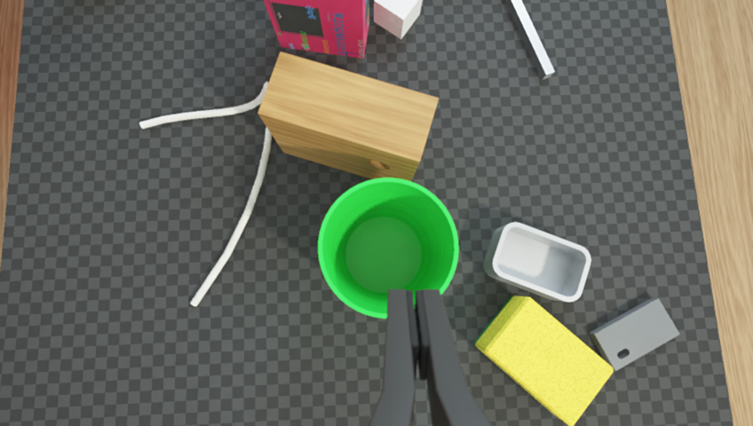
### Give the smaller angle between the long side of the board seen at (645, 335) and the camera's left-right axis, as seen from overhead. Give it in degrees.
27°

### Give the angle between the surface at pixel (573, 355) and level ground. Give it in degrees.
0°

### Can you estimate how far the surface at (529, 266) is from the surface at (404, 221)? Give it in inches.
5 in

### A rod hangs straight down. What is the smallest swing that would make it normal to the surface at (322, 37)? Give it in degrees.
90°

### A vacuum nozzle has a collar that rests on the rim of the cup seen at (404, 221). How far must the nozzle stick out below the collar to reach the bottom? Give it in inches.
4 in

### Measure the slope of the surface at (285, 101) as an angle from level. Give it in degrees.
0°

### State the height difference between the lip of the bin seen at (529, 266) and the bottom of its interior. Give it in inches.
1 in

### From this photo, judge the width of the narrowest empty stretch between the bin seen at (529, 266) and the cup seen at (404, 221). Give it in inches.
2 in

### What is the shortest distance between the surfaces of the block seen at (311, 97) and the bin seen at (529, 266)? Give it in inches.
3 in

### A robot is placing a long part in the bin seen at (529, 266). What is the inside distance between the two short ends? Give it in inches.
3 in

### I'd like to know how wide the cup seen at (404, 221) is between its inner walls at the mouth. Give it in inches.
4 in

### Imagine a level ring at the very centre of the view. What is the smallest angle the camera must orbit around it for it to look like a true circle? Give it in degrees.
9°

